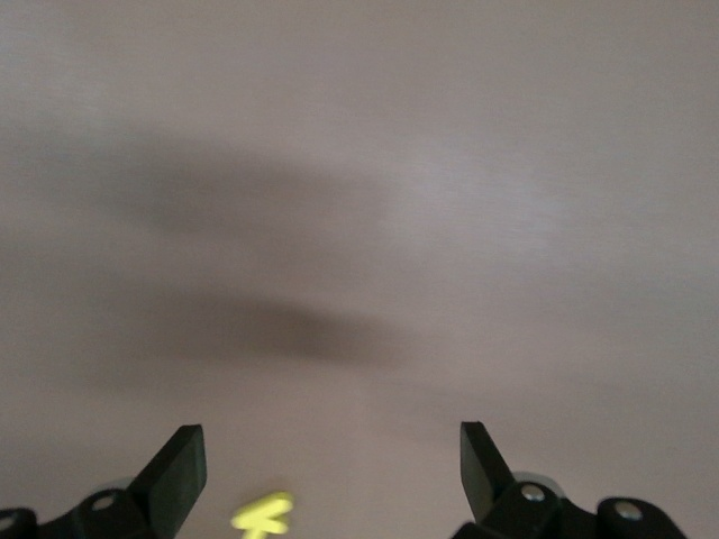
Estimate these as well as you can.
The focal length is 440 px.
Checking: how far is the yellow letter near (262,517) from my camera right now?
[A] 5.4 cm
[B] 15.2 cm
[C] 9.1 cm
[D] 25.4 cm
[D] 25.4 cm
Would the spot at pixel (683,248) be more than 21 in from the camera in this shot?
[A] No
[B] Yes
[A] No
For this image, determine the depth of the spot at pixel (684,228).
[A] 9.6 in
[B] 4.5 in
[A] 9.6 in
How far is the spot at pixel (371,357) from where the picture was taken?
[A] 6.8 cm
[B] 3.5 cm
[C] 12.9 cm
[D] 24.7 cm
[D] 24.7 cm
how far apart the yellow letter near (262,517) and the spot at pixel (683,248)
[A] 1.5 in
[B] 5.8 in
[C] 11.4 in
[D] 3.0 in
[C] 11.4 in
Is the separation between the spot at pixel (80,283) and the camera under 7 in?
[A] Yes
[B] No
[B] No
